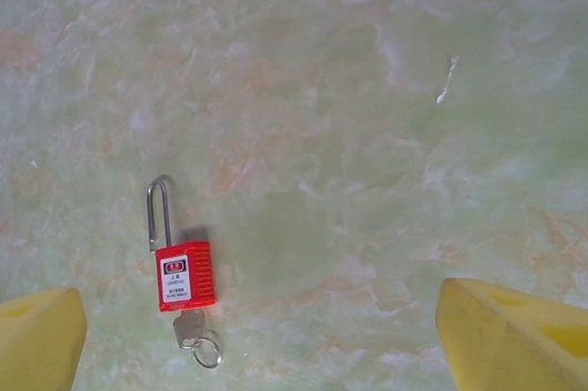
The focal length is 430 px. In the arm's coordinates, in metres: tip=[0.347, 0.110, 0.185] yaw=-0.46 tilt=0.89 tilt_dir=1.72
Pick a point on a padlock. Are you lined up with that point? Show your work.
Padlock: pixel (184, 266)
Spot straight below the gripper: (446, 267)
Gap right in the image ≈ -0.170 m
Gap up in the image ≈ 0.001 m
Image right, in the arm's axes = (cos(yaw), sin(yaw)) = (cos(-0.46), sin(-0.46)) = (0.896, -0.444)
Image up, in the arm's axes = (-sin(yaw), cos(yaw)) = (0.444, 0.896)
Move = gap right · image right + gap up · image up = -0.170 · (0.896, -0.444) + 0.001 · (0.444, 0.896) = (-0.152, 0.076) m
Target = tip + move = (0.347, 0.110) + (-0.152, 0.076) = (0.195, 0.186) m
Length of the move = √((-0.152)² + 0.076²) = 0.170 m
Lined up (within 0.02 m)? 0.170 ≥ 0.02, so no
